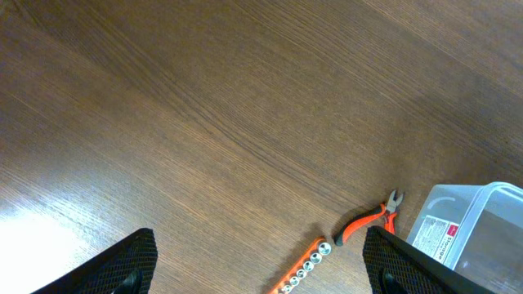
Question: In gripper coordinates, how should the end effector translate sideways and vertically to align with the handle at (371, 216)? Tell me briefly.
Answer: It's 14.6 cm right and 16.6 cm down.

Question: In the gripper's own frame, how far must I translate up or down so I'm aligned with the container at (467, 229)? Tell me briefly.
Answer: Move 11.9 cm down.

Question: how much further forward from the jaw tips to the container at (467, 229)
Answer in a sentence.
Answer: In the pointing direction, the distance still to close between the jaws and the container is 13.2 cm.

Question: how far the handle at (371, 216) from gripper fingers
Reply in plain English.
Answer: Straight-line range from the fingertips to the handle at (371, 216): 30.2 cm.

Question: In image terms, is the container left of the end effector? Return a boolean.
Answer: false

